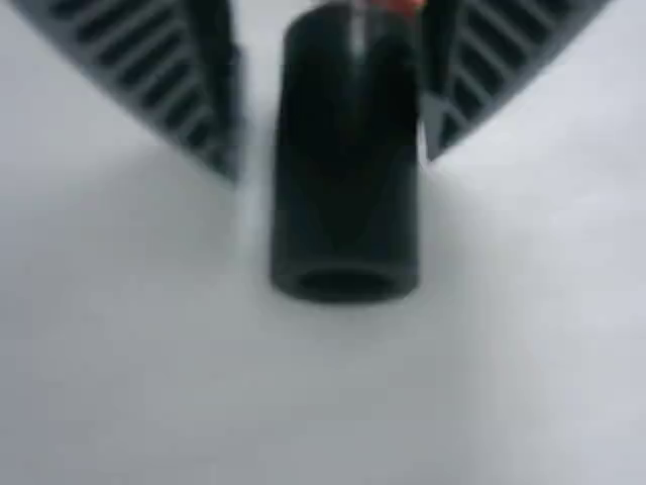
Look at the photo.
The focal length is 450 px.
The depth at the black sleeve near [346, 173] is 77 millimetres.
Going straight from the black sleeve near [346, 173] to point [362, 22] covers 27 millimetres.
A straight line from point [350, 66] to point [329, 166] would be 18 millimetres long.
In camera coordinates, point [350, 66] has a depth of 79 millimetres.
Judging by eye, point [335, 185] is 77 millimetres from the camera.
